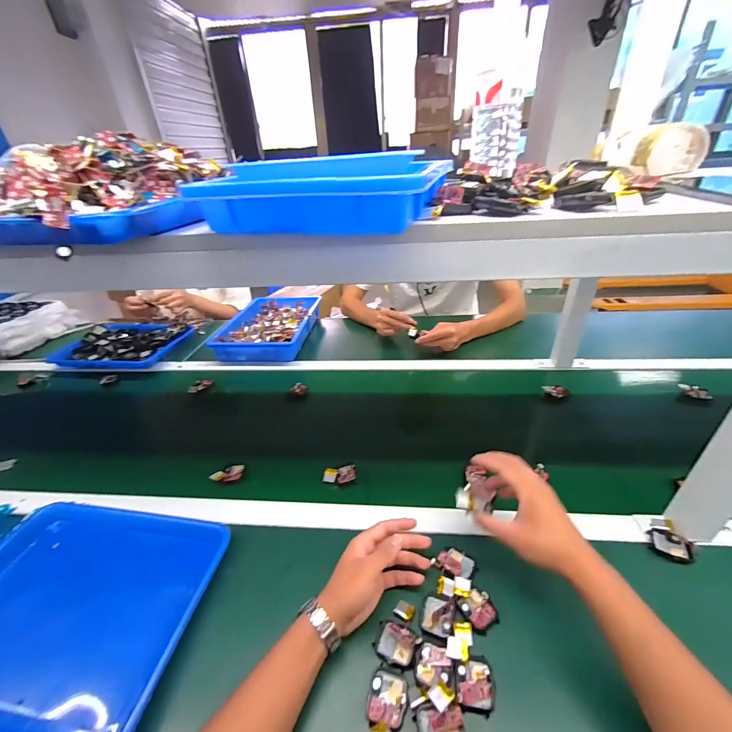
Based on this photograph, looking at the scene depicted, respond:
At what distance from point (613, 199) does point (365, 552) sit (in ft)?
1.478

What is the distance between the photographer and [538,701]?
0.349m

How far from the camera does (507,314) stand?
99.6 cm

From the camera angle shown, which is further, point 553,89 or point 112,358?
point 553,89

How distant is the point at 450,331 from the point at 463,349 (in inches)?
5.42

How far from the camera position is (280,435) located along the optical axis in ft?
2.655

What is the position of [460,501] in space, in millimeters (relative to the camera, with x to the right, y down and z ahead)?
(120, 173, 438)

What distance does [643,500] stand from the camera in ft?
1.905

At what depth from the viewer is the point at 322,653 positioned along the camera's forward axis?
35.4 cm

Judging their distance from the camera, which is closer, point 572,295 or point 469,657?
point 469,657

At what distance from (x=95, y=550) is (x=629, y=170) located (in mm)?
989

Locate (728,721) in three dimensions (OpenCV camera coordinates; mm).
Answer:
(279, 273, 263)

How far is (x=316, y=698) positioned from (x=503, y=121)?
74.6 cm

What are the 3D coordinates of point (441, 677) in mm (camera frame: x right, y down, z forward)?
(78, 324, 356)

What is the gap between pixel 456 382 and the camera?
123.2 centimetres

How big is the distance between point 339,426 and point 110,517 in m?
0.460

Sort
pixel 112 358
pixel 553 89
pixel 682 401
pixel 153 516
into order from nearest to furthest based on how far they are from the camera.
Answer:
pixel 153 516
pixel 682 401
pixel 112 358
pixel 553 89

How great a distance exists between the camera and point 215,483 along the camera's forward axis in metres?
0.584

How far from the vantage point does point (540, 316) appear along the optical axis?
104.9 centimetres

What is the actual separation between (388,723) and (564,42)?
9.616 feet

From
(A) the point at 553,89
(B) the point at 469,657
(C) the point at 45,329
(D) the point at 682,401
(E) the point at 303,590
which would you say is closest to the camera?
(B) the point at 469,657

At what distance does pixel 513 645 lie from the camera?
1.255 ft

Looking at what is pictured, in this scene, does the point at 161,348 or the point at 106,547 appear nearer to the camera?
the point at 106,547
